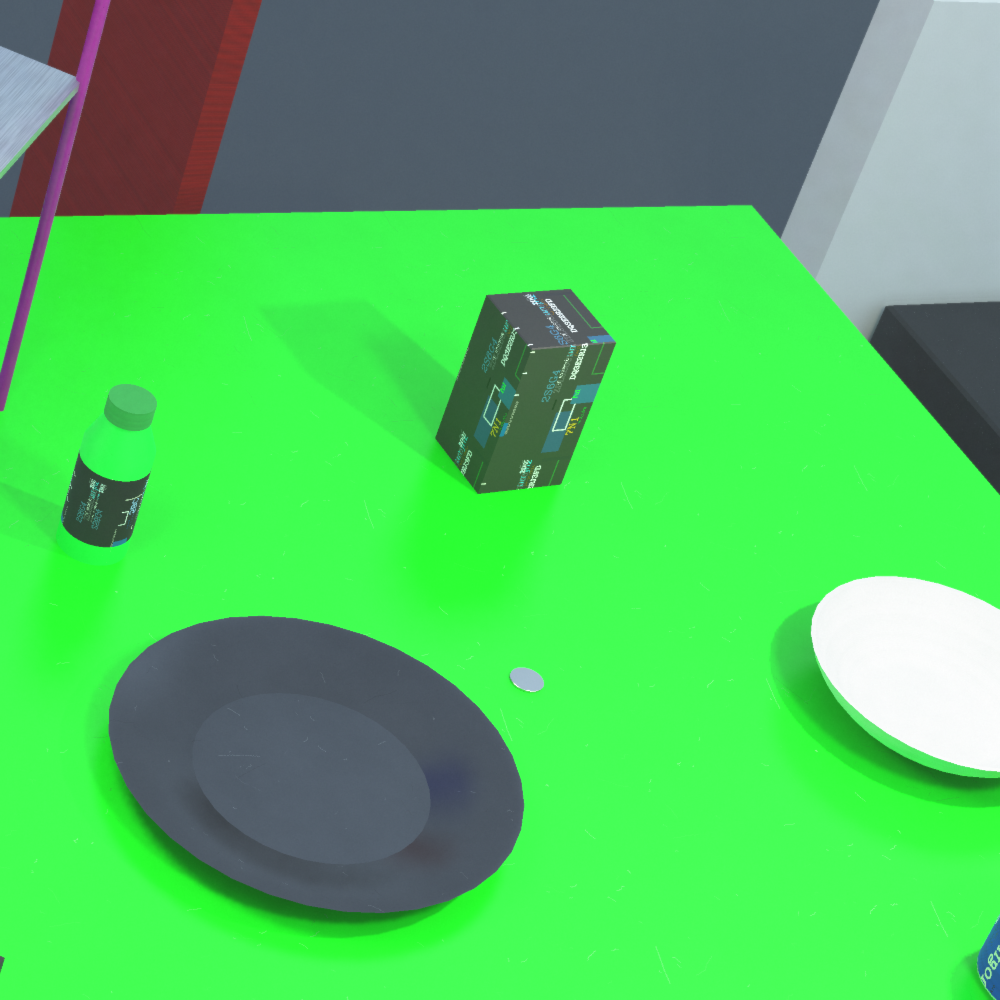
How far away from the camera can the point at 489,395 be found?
2146 mm

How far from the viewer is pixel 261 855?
181.2 centimetres

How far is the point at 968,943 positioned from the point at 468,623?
0.375m

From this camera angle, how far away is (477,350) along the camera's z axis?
2153mm

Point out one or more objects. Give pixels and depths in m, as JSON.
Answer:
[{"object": "box", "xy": [524, 390], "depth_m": 2.124}, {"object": "plate", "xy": [316, 764], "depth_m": 1.895}]

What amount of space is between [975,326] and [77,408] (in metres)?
1.669

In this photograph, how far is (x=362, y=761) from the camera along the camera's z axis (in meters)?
1.910

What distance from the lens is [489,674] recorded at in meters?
2.019

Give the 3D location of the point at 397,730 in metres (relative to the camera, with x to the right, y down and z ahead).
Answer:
(-0.062, 0.140, 1.940)

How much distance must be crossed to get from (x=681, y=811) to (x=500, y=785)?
0.417 feet

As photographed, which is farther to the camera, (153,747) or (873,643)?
(873,643)

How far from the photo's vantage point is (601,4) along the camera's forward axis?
442.4 cm

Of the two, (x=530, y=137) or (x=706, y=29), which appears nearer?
(x=530, y=137)

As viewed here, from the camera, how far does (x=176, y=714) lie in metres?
1.885

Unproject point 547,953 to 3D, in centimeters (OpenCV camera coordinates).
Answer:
(2.7, 25.9, 183.1)

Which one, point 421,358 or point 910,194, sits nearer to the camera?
point 421,358

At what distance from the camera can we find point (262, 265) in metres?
2.317

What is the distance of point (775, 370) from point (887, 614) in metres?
0.308
